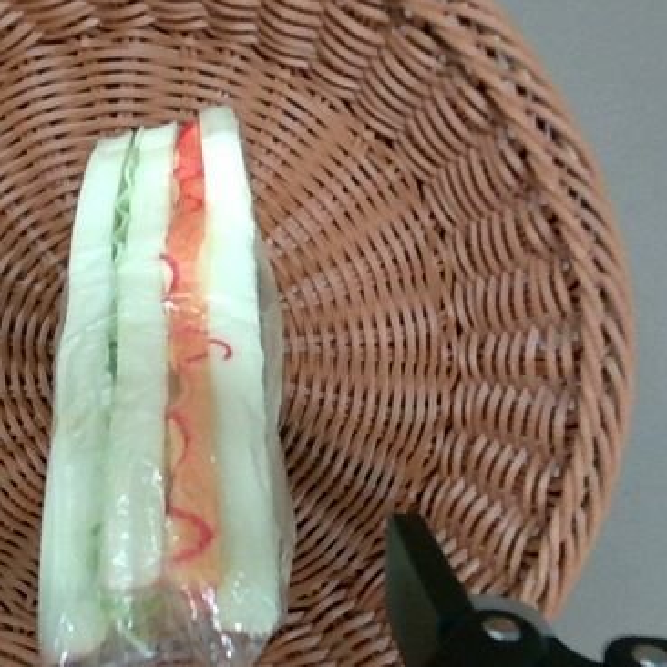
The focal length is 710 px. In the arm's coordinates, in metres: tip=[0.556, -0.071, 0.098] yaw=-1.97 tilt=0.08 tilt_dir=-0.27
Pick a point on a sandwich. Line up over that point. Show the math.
Sandwich: at (166, 454)
Where the gripper would land: (183, 523)
Offset right in the picture ≈ -0.002 m
Offset up in the picture ≈ 0.021 m
Picture right, in the arm's axes = (cos(yaw), sin(yaw)) = (cos(-1.97), sin(-1.97)) = (-0.389, -0.921)
Picture up, in the arm's axes = (-sin(yaw), cos(yaw)) = (0.921, -0.389)
Move = offset right * picture right + offset up * picture up = -0.002 * (-0.389, -0.921) + 0.021 * (0.921, -0.389) = (0.020, -0.006) m
Target = tip + move = (0.556, -0.071) + (0.020, -0.006) = (0.576, -0.077) m
Length of the move = sqrt(0.020^2 + (-0.006)^2) = 0.021 m
Lined up before the move (within 0.02 m)? 0.021 >= 0.02, so no
